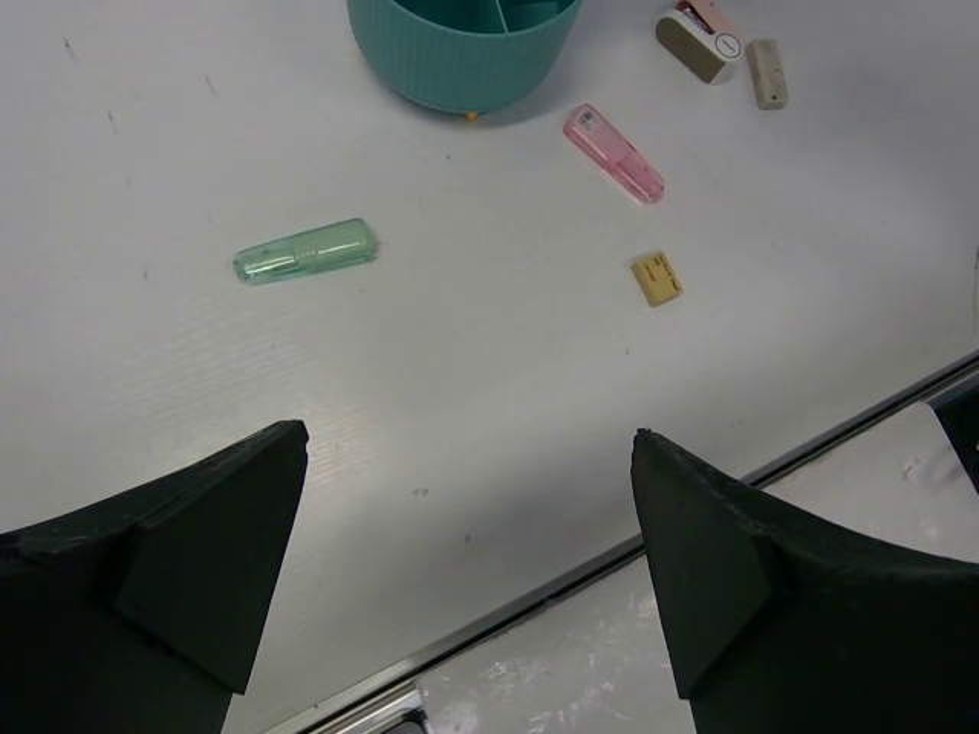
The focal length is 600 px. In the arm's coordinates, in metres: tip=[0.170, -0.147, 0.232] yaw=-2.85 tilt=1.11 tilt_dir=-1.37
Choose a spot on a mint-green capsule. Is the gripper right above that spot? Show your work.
Mint-green capsule: at (305, 253)
Going straight down, the gripper lands at: (410, 477)
Gap right in the picture ≈ -0.071 m
Gap up in the picture ≈ 0.133 m
Picture right, in the arm's axes = (cos(yaw), sin(yaw)) = (cos(-2.85), sin(-2.85)) = (-0.958, -0.287)
Picture up, in the arm's axes = (-sin(yaw), cos(yaw)) = (0.287, -0.958)
Move = gap right * picture right + gap up * picture up = -0.071 * (-0.958, -0.287) + 0.133 * (0.287, -0.958) = (0.106, -0.107) m
Goal = tip + move = (0.170, -0.147) + (0.106, -0.107) = (0.276, -0.254) m
Distance to move = sqrt(0.106^2 + (-0.107)^2) = 0.151 m
Lined up (within 0.02 m)? 0.151 >= 0.02, so no
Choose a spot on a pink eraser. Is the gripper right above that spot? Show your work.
Pink eraser: at (614, 153)
Going straight down, the gripper lands at: (410, 477)
Gap right in the picture ≈ 0.131 m
Gap up in the picture ≈ 0.224 m
Picture right, in the arm's axes = (cos(yaw), sin(yaw)) = (cos(-2.85), sin(-2.85)) = (-0.958, -0.287)
Picture up, in the arm's axes = (-sin(yaw), cos(yaw)) = (0.287, -0.958)
Move = gap right * picture right + gap up * picture up = 0.131 * (-0.958, -0.287) + 0.224 * (0.287, -0.958) = (-0.061, -0.252) m
Goal = tip + move = (0.170, -0.147) + (-0.061, -0.252) = (0.109, -0.399) m
Distance to move = sqrt((-0.061)^2 + (-0.252)^2) = 0.259 m
Lined up (within 0.02 m)? 0.259 >= 0.02, so no
